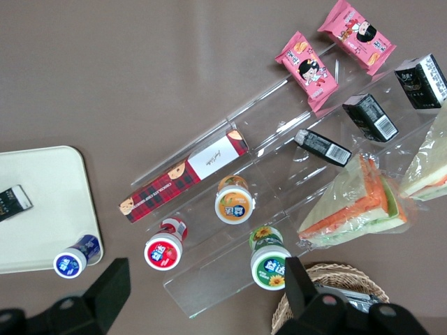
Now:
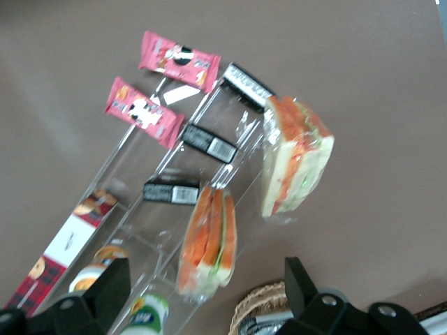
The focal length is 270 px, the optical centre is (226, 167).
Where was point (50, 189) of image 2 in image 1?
[186, 110]
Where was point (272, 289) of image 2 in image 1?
[340, 267]
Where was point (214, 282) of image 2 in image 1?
[371, 230]
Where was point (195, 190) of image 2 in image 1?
[348, 154]
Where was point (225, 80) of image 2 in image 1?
[414, 68]
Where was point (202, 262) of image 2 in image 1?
[380, 208]
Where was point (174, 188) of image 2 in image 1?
[332, 144]
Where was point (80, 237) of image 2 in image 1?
[223, 158]
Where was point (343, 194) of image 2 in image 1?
[433, 209]
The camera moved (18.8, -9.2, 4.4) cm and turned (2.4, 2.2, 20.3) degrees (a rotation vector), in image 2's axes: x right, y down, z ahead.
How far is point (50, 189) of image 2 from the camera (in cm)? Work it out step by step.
Same point in image 1: (186, 110)
Lens distortion: small
Corrected for the turn = (186, 110) rotated by (-2.4, -2.2, -20.3) degrees = (160, 140)
Disparity in x = 160 - 50 = 110 px
Pixels from centre = 160 - 226 = -66 px
Depth = (focal length × move right - pixels from centre × move ahead) / disparity = (270 × 18.8 - (-66) × 4.4) / 110 = (5076 - (-290.4)) / 110 = 5366.4 / 110 = 48.8 cm
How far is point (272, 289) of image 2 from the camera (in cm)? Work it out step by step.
Same point in image 1: (340, 267)
Lens distortion: small
Corrected for the turn = (340, 267) rotated by (-2.4, -2.2, -20.3) degrees = (359, 234)
Disparity in x = 359 - 272 = 87 px
Pixels from centre = 359 - 226 = 133 px
Depth = (focal length × move right - pixels from centre × move ahead) / disparity = (270 × 18.8 - 133 × 4.4) / 87 = (5076 - 585.2) / 87 = 4490.8 / 87 = 51.6 cm
